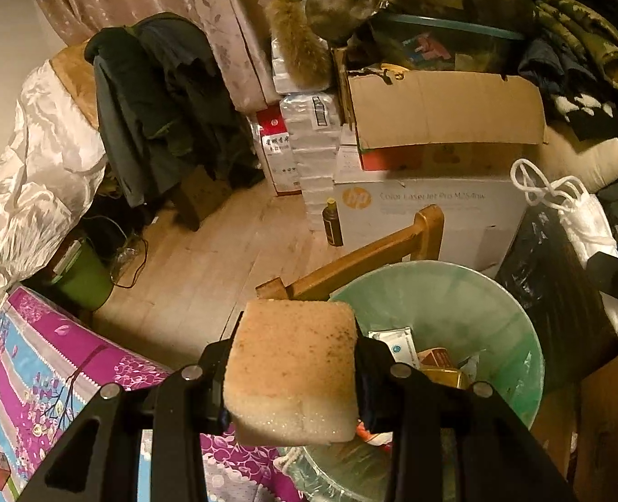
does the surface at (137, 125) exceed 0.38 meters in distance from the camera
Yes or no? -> yes
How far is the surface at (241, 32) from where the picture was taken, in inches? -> 30.8 inches
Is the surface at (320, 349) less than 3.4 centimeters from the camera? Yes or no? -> no
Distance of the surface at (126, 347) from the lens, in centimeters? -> 91.7 centimeters
